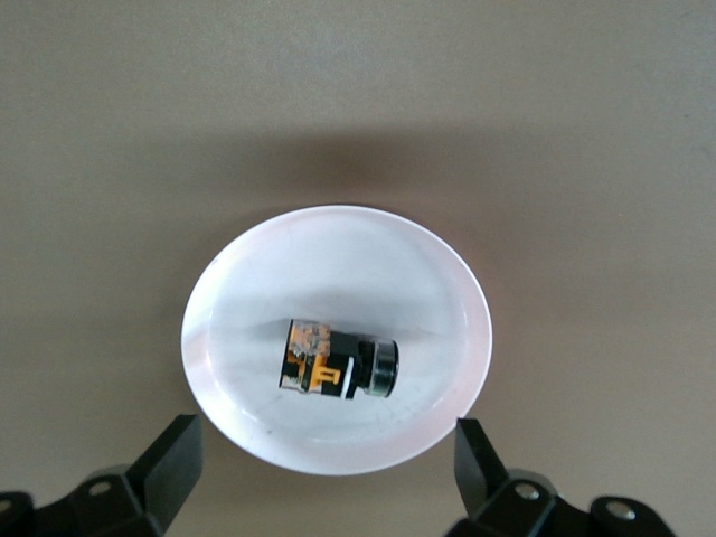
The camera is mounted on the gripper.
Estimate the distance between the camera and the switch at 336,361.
I'd estimate 24.4 centimetres.

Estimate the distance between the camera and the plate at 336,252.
I'd estimate 25.4 centimetres.

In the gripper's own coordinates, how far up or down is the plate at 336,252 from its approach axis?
Moving 5.9 centimetres up aligns it.

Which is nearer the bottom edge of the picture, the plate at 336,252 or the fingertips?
The fingertips are nearer the bottom of the picture than the plate at 336,252.

